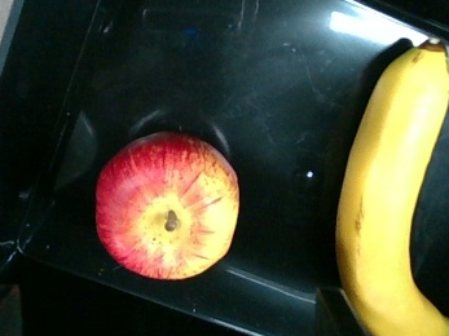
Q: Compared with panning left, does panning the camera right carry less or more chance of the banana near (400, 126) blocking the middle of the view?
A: more
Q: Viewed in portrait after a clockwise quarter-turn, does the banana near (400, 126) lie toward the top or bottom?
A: bottom
